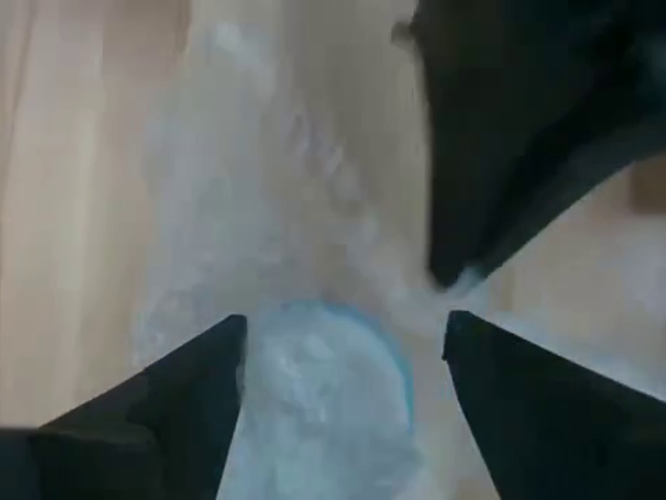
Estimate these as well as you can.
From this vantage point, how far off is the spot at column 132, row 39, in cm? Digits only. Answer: 23.8
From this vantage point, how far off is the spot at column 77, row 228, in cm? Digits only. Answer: 22.6
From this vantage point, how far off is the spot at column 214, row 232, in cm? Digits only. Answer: 24.6
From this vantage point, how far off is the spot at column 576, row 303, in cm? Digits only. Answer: 31.7
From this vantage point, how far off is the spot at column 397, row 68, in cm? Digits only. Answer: 28.4
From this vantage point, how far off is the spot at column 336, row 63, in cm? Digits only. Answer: 27.2
